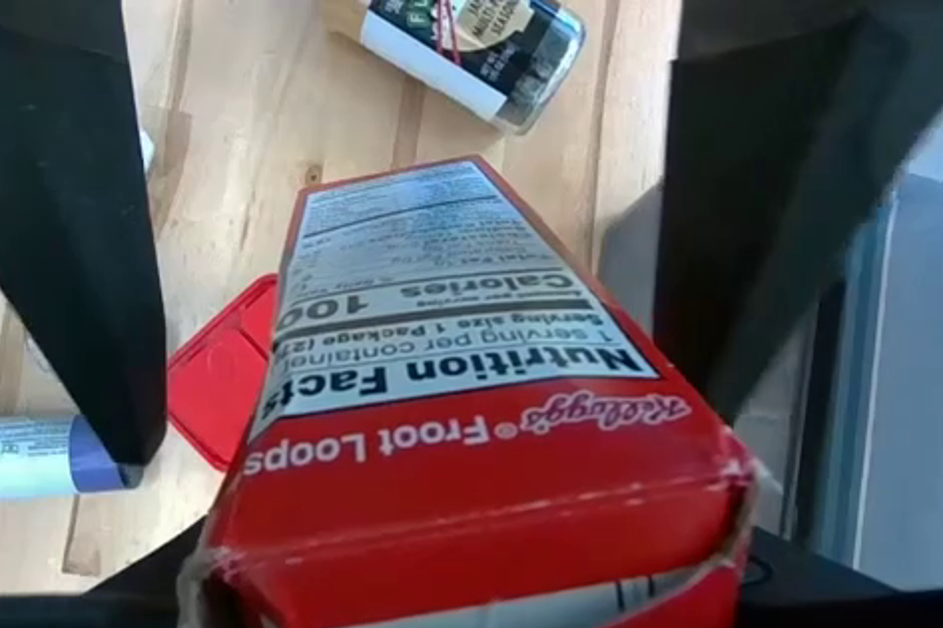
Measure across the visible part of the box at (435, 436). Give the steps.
True size ≈ 3.8 cm
Opposite edges: (246, 436), (734, 436)
Apparent size = 734 − 246 = 488 px
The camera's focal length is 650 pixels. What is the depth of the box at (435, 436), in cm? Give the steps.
Distance = focal length × true size ÷ apparent size = 650 × 3.8 ÷ 488 = 5.1 cm
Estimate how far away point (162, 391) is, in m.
0.090
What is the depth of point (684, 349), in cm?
8.7
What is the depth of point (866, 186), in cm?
7.1
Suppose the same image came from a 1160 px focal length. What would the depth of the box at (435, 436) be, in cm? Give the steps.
Distance = focal length × true size ÷ apparent size = 1160 × 3.8 ÷ 488 = 9.0 cm
